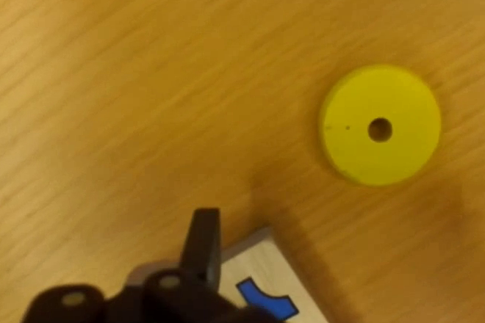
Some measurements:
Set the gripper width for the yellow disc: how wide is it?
0.04 meters
